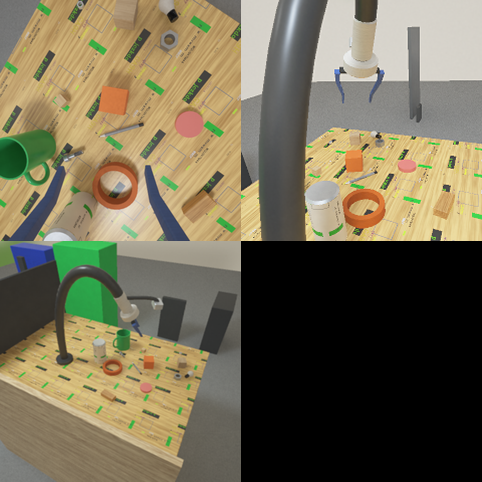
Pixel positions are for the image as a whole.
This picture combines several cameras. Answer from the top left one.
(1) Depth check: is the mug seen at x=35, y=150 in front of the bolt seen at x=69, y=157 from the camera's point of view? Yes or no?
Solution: yes
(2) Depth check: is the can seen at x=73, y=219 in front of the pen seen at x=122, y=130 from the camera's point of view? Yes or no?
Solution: yes
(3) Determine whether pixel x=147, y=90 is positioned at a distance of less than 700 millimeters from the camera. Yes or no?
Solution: yes
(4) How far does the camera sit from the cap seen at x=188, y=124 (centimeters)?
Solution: The camera is 33.0 centimeters from the cap seen at x=188, y=124.
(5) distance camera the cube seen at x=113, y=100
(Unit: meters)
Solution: Roughly 0.306 meters from the viewpoint.
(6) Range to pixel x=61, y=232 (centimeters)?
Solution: I'd say 26.2 centimeters.
